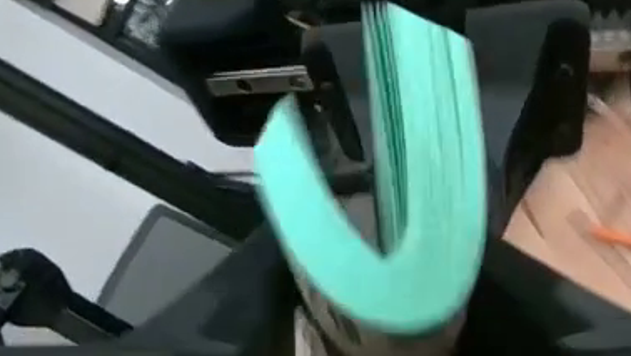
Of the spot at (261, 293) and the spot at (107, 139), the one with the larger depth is the spot at (107, 139).
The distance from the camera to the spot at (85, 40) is 3.32 meters.
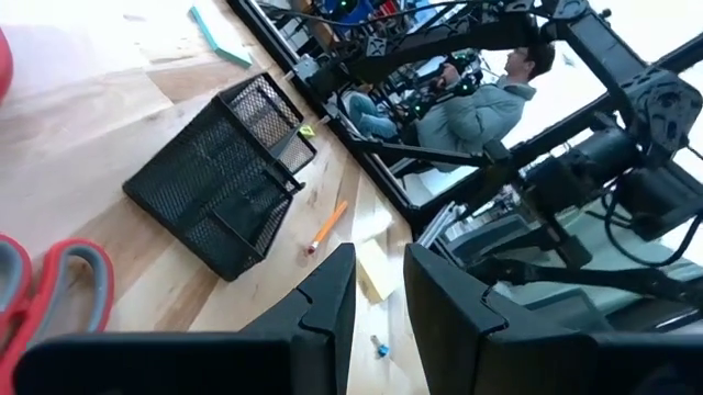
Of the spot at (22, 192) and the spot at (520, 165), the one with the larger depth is the spot at (520, 165).
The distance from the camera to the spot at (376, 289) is 0.49 meters.
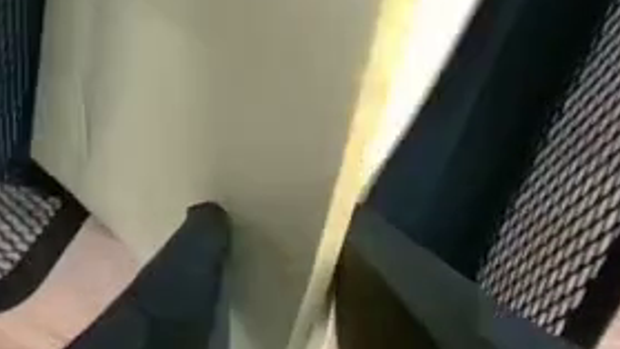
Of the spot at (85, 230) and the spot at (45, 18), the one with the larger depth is the spot at (85, 230).
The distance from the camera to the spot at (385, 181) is 0.16 meters.
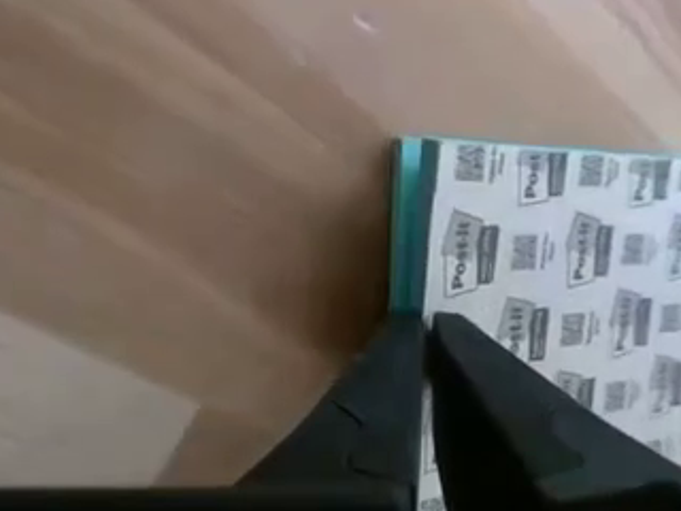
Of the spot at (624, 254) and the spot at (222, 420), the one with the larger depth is the spot at (624, 254).
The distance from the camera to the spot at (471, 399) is 0.08 meters.
